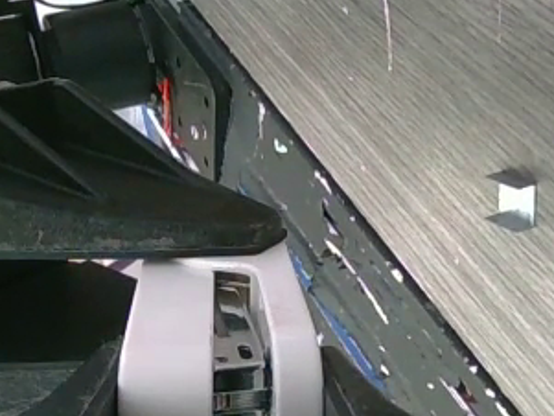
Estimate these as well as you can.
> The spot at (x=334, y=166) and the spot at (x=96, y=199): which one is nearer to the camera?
the spot at (x=96, y=199)
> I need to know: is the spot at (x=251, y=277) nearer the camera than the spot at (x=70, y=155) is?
yep
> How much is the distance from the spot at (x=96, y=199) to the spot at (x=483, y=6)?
4.4 inches
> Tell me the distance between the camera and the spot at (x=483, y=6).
7.6 inches
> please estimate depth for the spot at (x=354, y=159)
10.8 inches
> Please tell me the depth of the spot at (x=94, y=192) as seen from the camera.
6.1 inches
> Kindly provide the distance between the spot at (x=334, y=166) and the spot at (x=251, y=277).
5.9 inches
